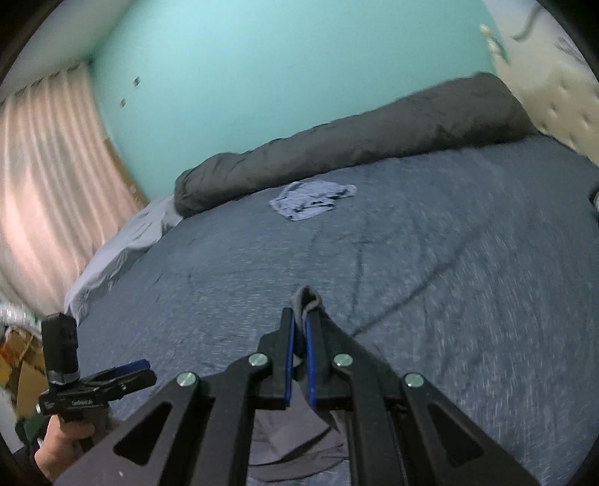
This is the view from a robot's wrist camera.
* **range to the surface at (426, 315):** 0.25 m
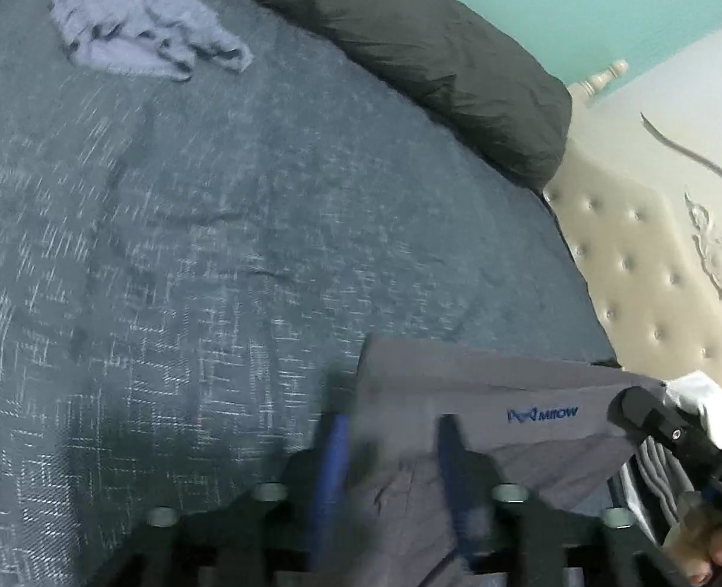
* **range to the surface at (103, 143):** 0.17 m
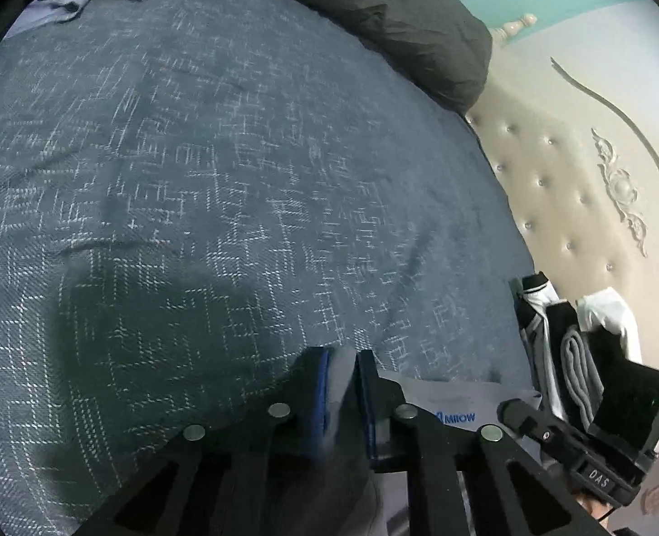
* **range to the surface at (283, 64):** 0.19 m
